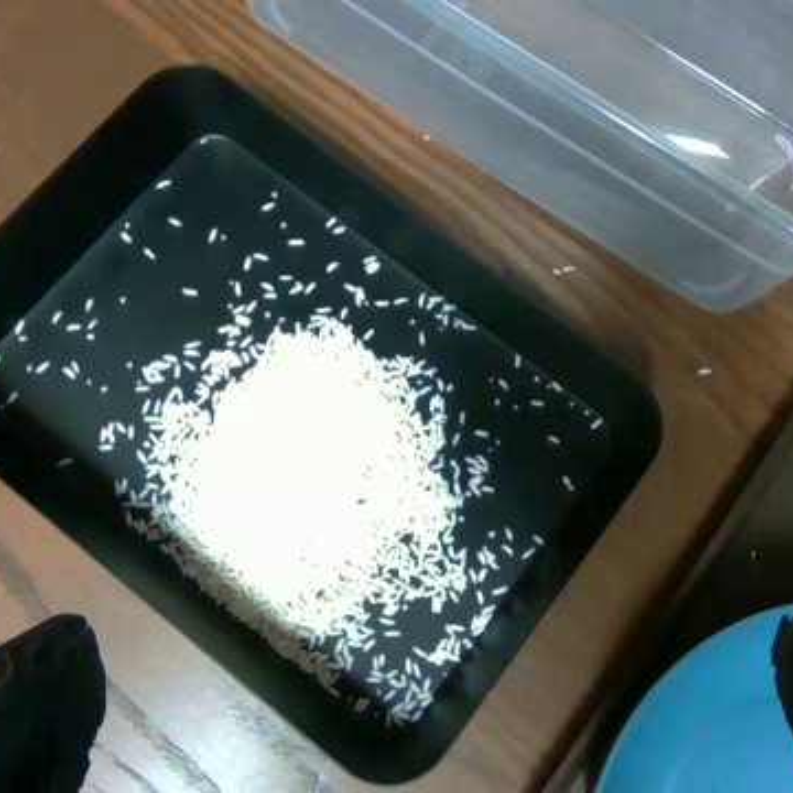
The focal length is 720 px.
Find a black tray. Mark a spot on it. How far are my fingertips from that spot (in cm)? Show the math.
Where the fingertips would meet: at (428, 651), depth ~ 9.5 cm
Black tray: at (192, 133), depth ~ 34.0 cm
Ahead = object depth - fingertip depth = 34.0 - 9.5 = 24.5 cm
Right of the fingertips ~ -11.5 cm
Down from the fingertips ~ -16.0 cm
Straight-line distance = sqrt(ahead**2 + right**2 + down**2) = sqrt(24.5**2 + (-11.5)**2 + (-16.0)**2) = 31.4 cm
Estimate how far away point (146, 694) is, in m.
0.295
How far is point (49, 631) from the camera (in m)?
0.088
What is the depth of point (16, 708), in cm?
8.1
